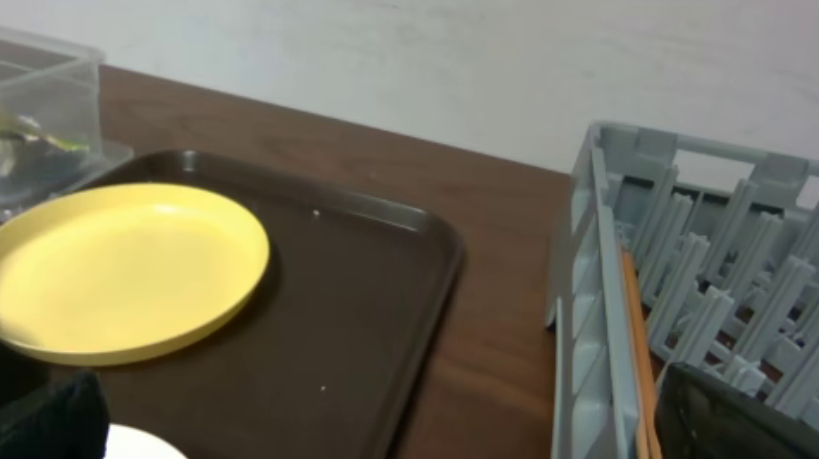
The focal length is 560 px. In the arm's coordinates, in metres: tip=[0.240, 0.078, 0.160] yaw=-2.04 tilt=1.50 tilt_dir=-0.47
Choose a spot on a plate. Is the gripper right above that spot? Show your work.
Plate: at (109, 277)
Going straight down, the gripper lands: below the picture
Error right in the picture ≈ -0.167 m
Error up in the picture ≈ 0.238 m
Picture right, in the arm's axes = (cos(yaw), sin(yaw)) = (cos(-2.04), sin(-2.04)) = (-0.452, -0.892)
Picture up, in the arm's axes = (-sin(yaw), cos(yaw)) = (0.892, -0.452)
Move = error right × picture right + error up × picture up = -0.167 × (-0.452, -0.892) + 0.238 × (0.892, -0.452) = (0.288, 0.041) m
Target = tip + move = (0.240, 0.078) + (0.288, 0.041) = (0.528, 0.119) m
Length of the move = √(0.288² + 0.041²) = 0.291 m
Lined up (within 0.02 m)? 0.291 ≥ 0.02, so no
